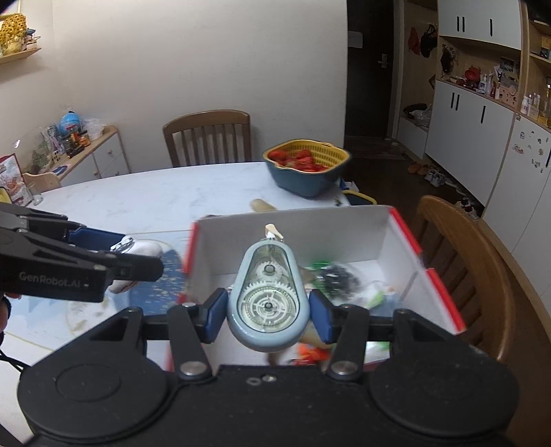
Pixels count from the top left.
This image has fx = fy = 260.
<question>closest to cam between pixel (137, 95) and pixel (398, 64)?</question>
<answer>Pixel (137, 95).</answer>
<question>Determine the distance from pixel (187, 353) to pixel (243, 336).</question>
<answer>6.2 cm.</answer>
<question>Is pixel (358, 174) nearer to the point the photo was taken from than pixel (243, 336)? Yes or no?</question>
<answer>No.</answer>
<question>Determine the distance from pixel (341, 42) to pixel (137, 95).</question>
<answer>112.6 cm.</answer>
